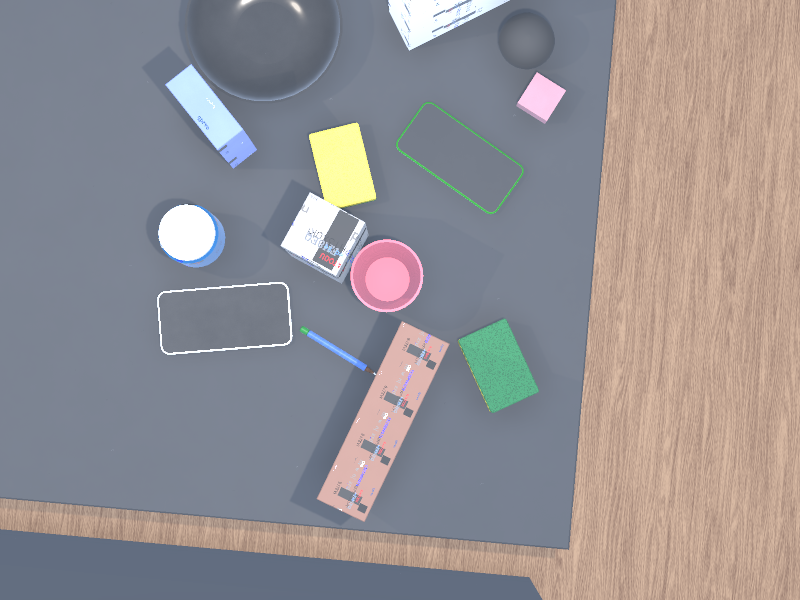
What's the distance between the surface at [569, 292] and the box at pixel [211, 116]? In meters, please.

0.49

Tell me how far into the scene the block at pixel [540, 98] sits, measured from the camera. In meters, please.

2.16

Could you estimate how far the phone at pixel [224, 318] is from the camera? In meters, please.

2.18

